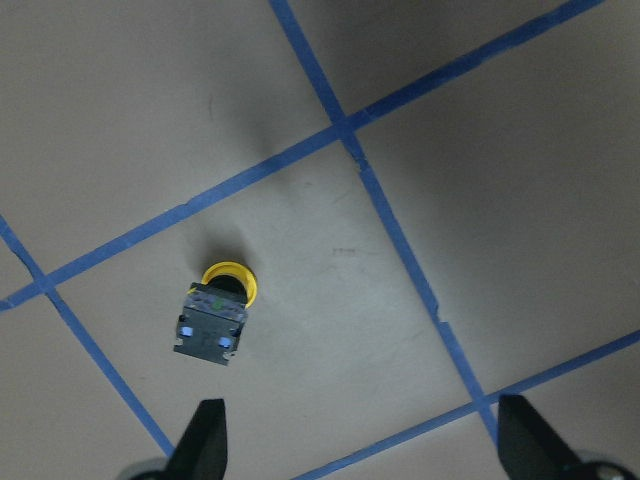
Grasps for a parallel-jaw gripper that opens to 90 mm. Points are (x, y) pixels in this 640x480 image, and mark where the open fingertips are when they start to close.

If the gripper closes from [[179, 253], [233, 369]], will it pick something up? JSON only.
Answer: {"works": true}

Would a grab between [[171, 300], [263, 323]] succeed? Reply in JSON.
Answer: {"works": true}

